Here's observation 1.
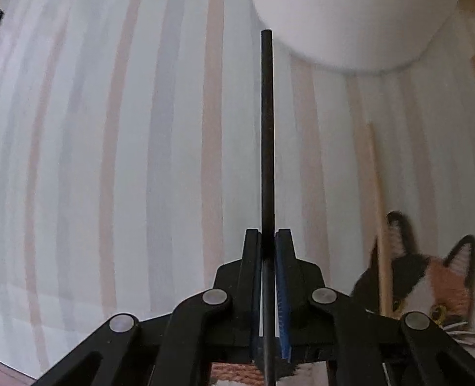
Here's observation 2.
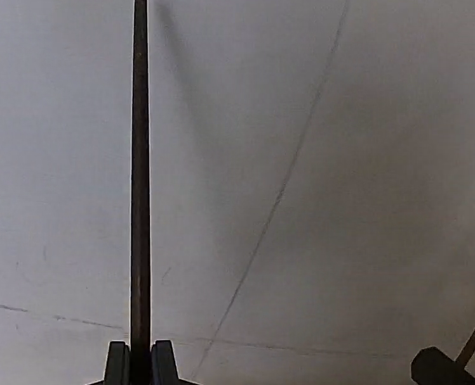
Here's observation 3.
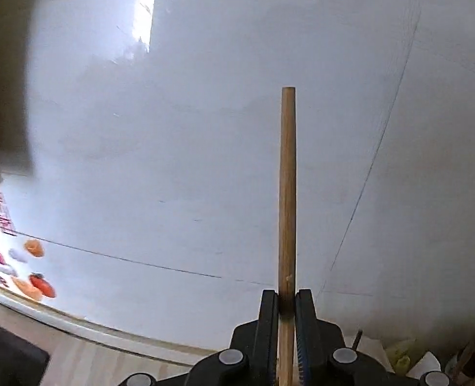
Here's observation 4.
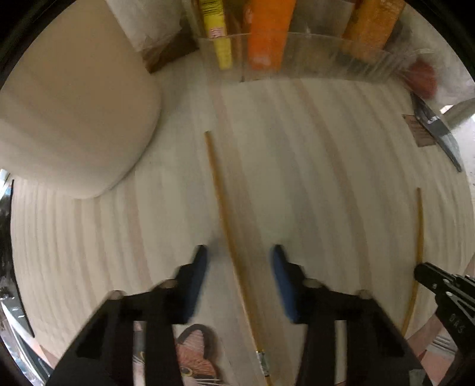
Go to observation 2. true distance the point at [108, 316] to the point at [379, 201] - 17 cm
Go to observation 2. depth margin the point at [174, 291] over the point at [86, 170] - 4 cm
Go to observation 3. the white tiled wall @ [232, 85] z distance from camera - 23 cm
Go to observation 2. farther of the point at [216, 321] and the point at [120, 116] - the point at [216, 321]
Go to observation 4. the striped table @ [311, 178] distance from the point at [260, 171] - 4 cm
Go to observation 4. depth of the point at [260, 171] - 13 cm
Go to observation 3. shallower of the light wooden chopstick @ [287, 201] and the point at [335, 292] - the light wooden chopstick @ [287, 201]
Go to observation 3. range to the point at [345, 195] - 26 cm
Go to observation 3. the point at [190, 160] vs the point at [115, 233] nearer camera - the point at [190, 160]
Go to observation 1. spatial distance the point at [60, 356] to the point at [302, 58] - 27 cm
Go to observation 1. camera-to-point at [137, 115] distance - 19 cm
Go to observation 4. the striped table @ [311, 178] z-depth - 12 cm
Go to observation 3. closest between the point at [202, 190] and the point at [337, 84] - the point at [337, 84]
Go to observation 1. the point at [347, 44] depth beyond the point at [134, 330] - 9 cm
